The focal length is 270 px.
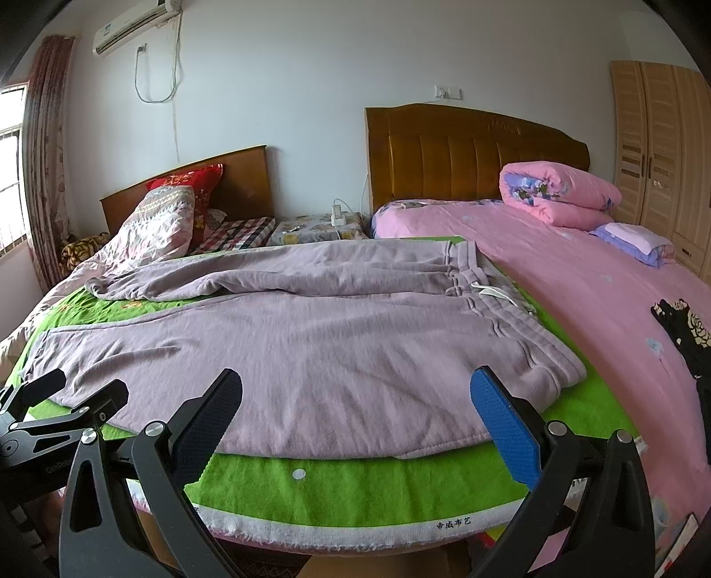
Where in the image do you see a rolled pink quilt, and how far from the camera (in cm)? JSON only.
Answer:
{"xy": [560, 195], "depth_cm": 97.5}

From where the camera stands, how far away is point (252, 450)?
0.18 m

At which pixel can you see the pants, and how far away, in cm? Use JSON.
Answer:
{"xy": [310, 347], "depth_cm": 29.3}

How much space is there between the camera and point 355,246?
536 mm

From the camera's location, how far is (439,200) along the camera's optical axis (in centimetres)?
150.2

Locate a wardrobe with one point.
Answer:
(657, 147)

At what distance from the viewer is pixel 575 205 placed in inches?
38.89

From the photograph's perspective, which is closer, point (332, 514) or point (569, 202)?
point (332, 514)

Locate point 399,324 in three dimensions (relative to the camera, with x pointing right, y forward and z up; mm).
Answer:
(50, 315, -37)

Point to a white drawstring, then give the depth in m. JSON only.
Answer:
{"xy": [489, 291], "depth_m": 0.344}

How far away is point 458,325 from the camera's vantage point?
303 mm

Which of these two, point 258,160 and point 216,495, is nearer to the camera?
point 216,495

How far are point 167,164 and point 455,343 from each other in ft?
6.61

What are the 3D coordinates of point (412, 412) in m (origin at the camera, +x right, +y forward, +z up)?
(0.047, 0.209, -0.100)

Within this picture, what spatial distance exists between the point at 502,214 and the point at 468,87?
3.117 feet

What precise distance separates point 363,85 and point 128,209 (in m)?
1.84

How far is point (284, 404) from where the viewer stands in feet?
0.74

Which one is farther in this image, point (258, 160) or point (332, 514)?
point (258, 160)

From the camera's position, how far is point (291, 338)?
308 mm

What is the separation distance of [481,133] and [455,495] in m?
1.79

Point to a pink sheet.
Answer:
(599, 303)

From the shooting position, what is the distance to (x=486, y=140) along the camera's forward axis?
1.36 metres
